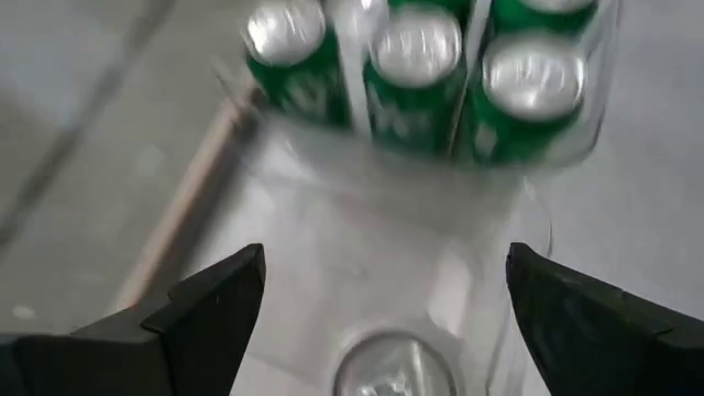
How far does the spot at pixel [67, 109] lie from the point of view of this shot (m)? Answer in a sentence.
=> Relative to the camera, the spot at pixel [67, 109] sits at a depth of 1.431 m.
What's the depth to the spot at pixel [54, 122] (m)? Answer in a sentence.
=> Looking through the camera, the spot at pixel [54, 122] is about 1.415 m away.
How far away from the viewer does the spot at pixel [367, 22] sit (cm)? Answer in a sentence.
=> In this image, the depth of the spot at pixel [367, 22] is roughly 38.8 cm.
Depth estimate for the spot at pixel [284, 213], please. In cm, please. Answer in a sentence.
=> The distance from the camera to the spot at pixel [284, 213] is 32.5 cm.
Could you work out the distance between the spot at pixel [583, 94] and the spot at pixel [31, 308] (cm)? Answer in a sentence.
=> The distance of the spot at pixel [583, 94] from the spot at pixel [31, 308] is about 157.0 cm.
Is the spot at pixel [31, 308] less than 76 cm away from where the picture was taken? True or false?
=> false
